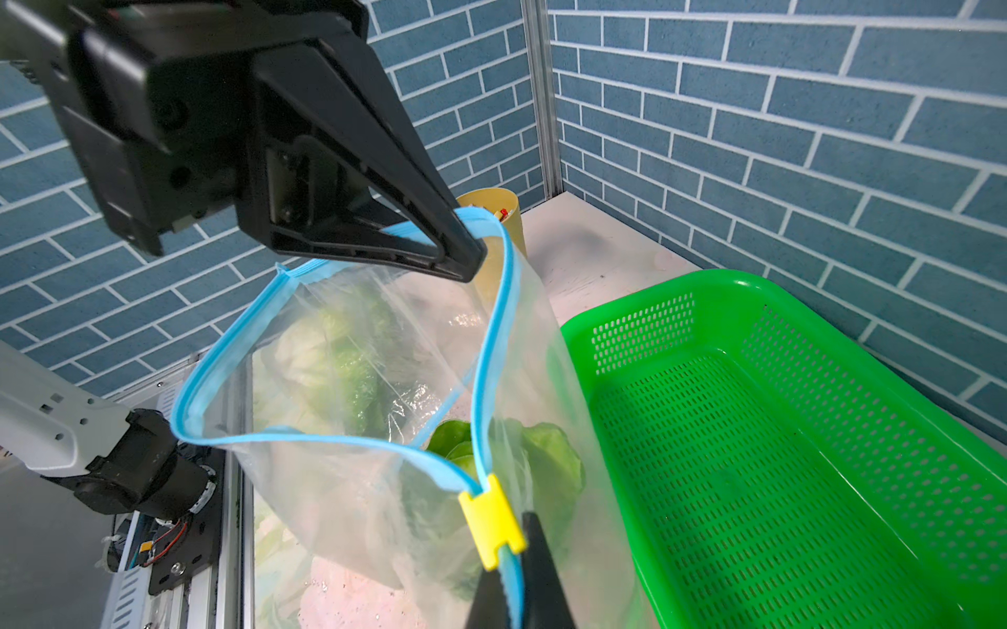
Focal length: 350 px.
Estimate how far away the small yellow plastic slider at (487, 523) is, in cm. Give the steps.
Actual size ≈ 1.0 cm
Opposite edges: (471, 531), (513, 512)
Size in pixels = √((513 - 471)² + (531 - 512)²) = 46 px
Distance = focal length × actual size / size in pixels = 350 × 1.0 / 46 = 7.6 cm
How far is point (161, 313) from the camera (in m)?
0.60
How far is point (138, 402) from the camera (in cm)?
60.9
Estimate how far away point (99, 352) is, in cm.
58.5
